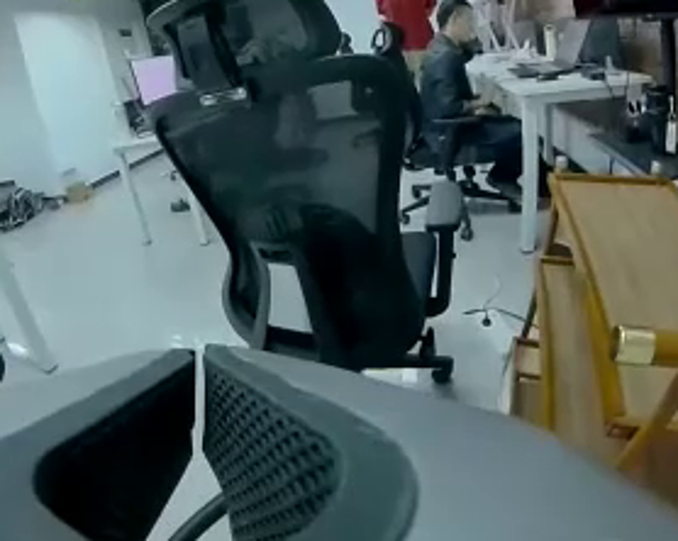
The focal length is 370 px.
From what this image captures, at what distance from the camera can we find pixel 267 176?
65.9 cm

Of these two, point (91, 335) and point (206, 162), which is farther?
point (91, 335)

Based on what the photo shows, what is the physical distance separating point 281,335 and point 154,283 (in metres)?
1.44

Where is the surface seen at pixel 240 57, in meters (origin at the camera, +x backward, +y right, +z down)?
(-0.491, -0.136, -0.326)

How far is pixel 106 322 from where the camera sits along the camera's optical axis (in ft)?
5.45

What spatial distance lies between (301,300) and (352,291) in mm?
107

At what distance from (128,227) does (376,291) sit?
2636mm

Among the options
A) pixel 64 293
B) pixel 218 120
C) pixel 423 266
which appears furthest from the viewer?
pixel 64 293

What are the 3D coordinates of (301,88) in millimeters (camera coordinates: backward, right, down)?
(-517, -45, -271)

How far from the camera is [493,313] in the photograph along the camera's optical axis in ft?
5.04

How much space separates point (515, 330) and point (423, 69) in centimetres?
129.5

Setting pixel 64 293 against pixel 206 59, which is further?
pixel 64 293

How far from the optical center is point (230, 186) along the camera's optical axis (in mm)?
718

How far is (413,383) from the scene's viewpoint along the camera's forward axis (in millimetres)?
1308

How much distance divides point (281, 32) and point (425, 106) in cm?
160.9

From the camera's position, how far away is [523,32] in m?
2.55

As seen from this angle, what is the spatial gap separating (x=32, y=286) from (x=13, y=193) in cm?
240.5

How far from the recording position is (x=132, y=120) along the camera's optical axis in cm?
203.9

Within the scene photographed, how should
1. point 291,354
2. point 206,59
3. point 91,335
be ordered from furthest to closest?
point 91,335, point 291,354, point 206,59

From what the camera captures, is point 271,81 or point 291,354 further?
point 291,354

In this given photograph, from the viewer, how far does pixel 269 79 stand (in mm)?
508

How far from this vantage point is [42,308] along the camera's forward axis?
5.745ft

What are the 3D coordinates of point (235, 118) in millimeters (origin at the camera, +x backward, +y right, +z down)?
(-574, -166, -256)
